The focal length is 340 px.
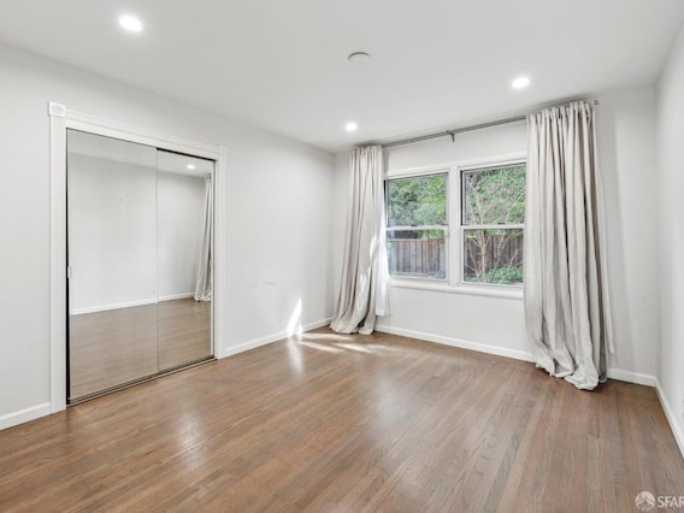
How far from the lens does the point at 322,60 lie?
2569 mm

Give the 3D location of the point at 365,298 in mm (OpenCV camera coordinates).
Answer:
(318, 579, 4740)

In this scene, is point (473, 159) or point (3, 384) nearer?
point (3, 384)

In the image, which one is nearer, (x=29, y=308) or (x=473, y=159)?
(x=29, y=308)

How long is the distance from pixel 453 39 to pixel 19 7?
2.64 m

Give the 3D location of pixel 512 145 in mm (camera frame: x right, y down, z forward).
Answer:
(1863, -1222, 3796)

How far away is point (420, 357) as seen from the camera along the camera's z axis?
3834 mm

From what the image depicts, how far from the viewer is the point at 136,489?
173 cm

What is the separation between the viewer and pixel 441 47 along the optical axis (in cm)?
241

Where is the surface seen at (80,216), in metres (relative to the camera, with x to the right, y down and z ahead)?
(-2.12, -0.32, 2.67)

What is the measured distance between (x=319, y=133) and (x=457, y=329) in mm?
2979

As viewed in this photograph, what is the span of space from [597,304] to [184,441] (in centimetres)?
354

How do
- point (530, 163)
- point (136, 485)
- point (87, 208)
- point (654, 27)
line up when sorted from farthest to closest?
point (530, 163) > point (87, 208) > point (654, 27) > point (136, 485)

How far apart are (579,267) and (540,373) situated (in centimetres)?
108

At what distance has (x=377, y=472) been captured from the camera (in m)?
1.91

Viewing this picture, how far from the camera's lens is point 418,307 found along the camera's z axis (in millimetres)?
4497

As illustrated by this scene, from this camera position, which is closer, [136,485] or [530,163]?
[136,485]

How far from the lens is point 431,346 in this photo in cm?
423

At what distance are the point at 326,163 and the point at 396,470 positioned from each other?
165 inches

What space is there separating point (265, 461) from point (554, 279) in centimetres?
300

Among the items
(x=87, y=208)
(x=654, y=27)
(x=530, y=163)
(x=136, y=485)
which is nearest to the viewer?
(x=136, y=485)

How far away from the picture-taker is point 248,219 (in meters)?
3.98

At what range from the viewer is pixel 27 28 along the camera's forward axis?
210cm
